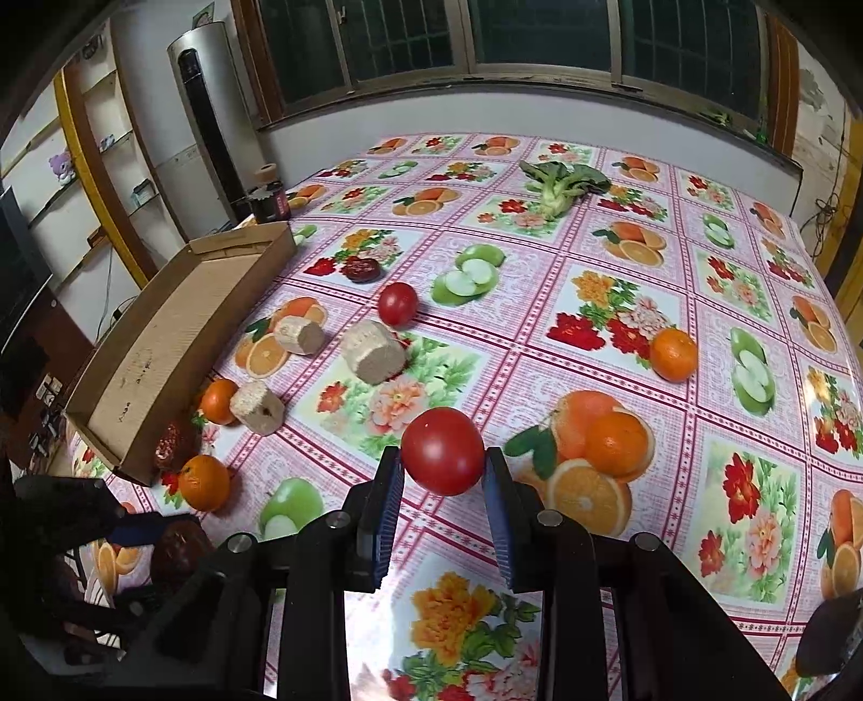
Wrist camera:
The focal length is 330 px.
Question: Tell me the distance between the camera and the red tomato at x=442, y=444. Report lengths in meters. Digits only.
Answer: 0.107

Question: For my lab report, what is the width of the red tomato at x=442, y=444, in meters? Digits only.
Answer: 0.028

